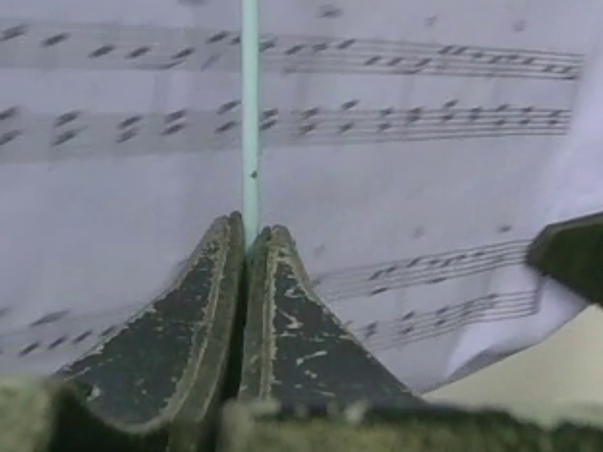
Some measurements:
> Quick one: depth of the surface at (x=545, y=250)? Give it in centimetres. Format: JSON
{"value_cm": 23.2}
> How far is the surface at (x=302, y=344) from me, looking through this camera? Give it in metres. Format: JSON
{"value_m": 0.092}
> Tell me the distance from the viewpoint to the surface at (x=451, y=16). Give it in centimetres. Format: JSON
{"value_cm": 19.5}
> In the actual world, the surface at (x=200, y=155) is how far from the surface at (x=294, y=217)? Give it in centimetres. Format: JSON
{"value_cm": 3.0}
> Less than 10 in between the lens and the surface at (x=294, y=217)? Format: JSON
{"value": true}
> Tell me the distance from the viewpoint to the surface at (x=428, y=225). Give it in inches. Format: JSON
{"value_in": 8.3}
